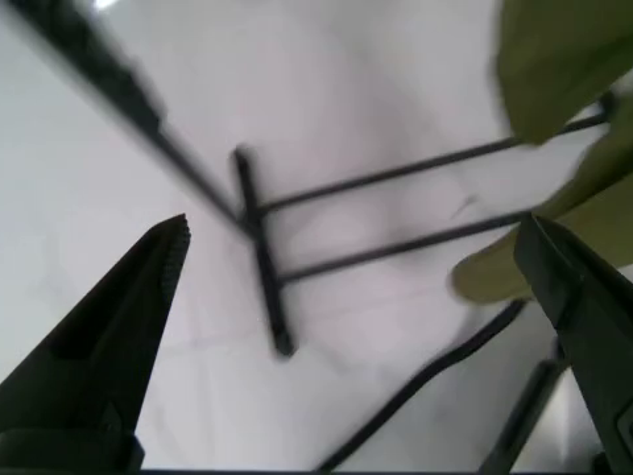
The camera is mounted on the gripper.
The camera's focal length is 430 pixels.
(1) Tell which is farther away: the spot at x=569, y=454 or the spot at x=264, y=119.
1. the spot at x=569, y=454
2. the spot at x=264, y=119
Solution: 2
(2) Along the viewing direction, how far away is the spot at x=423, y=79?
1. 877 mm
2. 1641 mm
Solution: 1
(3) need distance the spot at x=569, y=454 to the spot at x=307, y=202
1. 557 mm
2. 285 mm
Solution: 1
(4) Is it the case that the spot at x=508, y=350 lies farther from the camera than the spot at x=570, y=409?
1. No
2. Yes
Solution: 2
